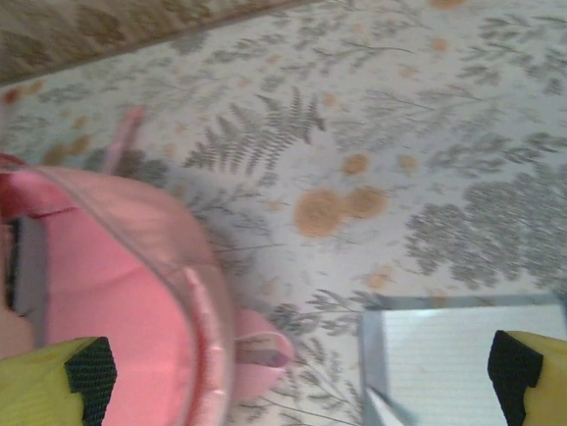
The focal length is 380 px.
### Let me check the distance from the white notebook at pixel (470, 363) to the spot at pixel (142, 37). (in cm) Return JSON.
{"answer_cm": 56.8}

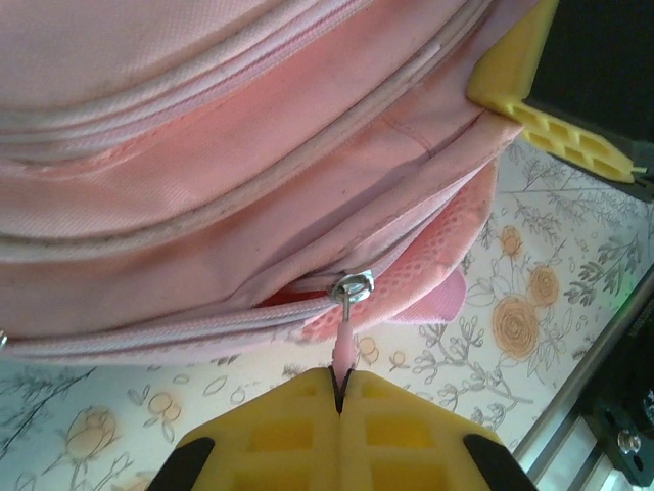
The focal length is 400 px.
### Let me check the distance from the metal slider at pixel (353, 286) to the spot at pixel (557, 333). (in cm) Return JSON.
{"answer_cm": 21.6}

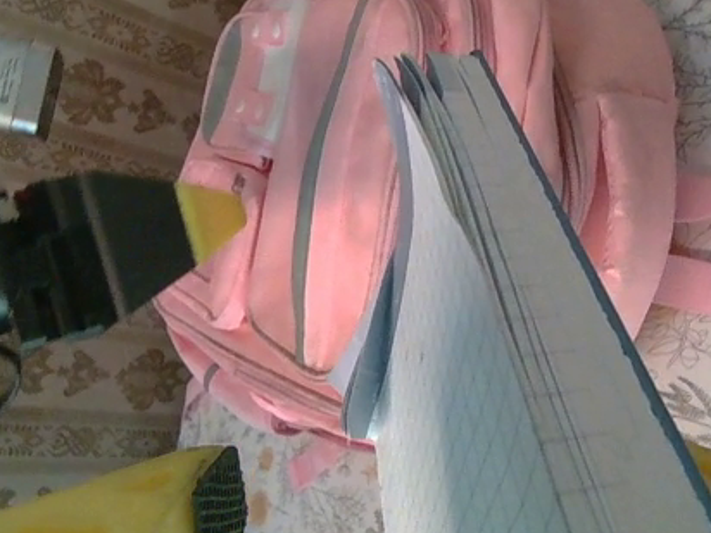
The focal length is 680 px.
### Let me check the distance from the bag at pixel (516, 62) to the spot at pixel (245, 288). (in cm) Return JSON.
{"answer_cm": 24.6}

